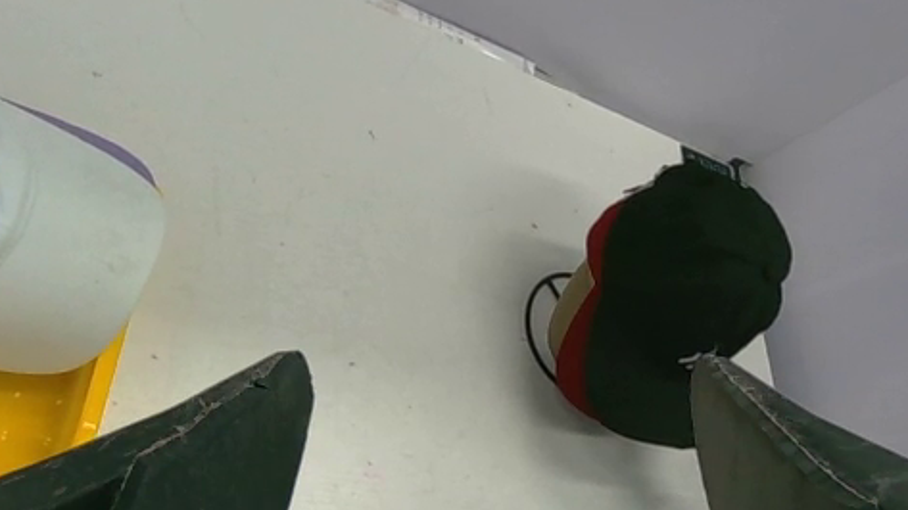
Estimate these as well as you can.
Is the white hat within a radius of 70cm around the gripper fingertips? Return a boolean.
true

